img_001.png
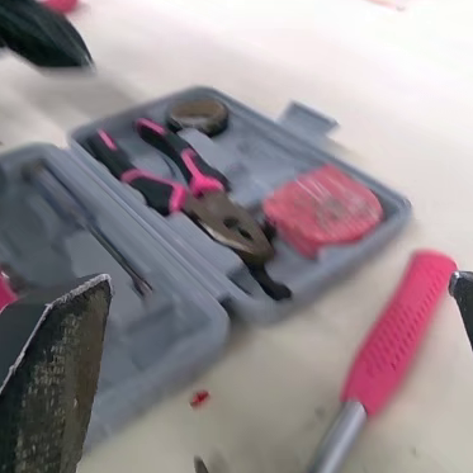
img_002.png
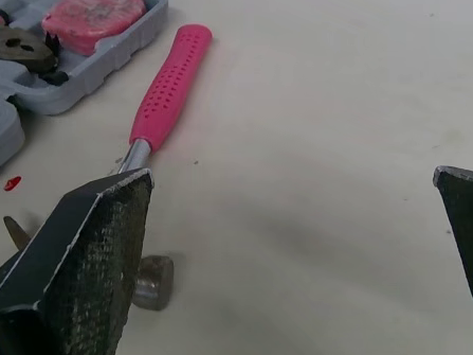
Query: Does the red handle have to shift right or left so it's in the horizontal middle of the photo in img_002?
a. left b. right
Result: b
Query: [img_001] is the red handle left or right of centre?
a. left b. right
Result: b
